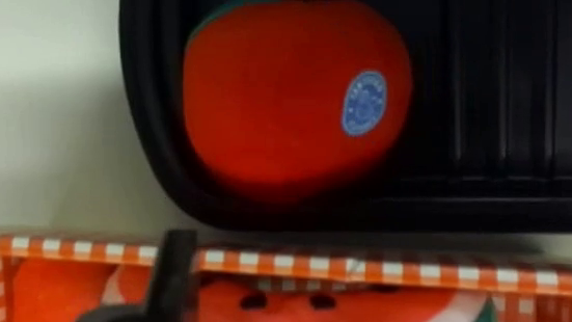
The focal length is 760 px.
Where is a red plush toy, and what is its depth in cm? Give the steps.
Position in the image: (297, 60)
Edge pixels: (187, 127), (407, 53)
Apparent span = sqrt((407 - 187)^2 + (127 - 53)^2) = 232 px
True span ≈ 8.3 cm
Depth = focal length * true span / apparent span = 760 * 8.3 / 232 = 27.2 cm
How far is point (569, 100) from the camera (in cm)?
29.8
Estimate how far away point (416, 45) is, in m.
0.31
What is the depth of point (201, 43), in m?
0.27
